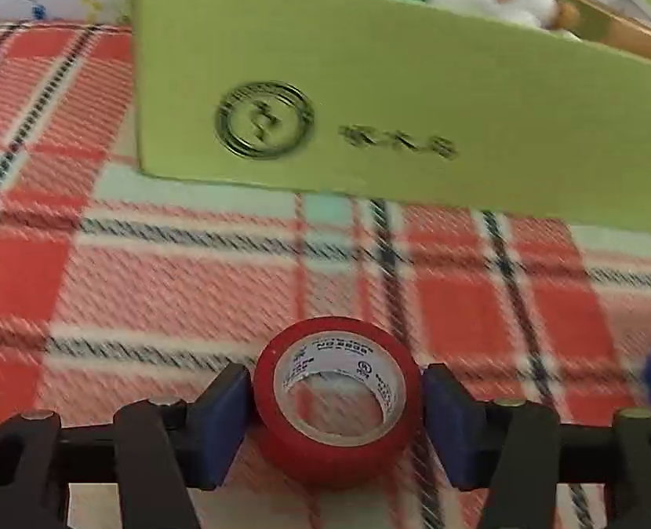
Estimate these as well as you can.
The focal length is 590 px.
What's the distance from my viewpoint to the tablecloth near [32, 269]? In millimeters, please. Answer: 182 mm.
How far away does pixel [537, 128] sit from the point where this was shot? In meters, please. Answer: 0.209 m.
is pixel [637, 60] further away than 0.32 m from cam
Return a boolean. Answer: False
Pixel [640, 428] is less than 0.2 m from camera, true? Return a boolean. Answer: True
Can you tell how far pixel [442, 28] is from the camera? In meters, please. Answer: 0.176 m.
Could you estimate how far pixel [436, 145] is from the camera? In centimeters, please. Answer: 21.6 cm.
